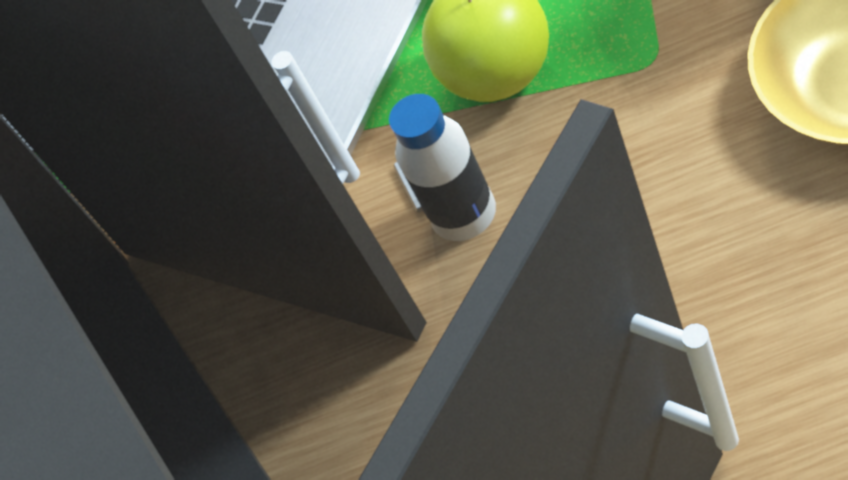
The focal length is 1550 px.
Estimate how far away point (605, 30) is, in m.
1.017
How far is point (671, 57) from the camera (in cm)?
99.1
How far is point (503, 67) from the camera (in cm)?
96.1
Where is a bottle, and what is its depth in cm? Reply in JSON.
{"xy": [441, 169], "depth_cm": 90.3}
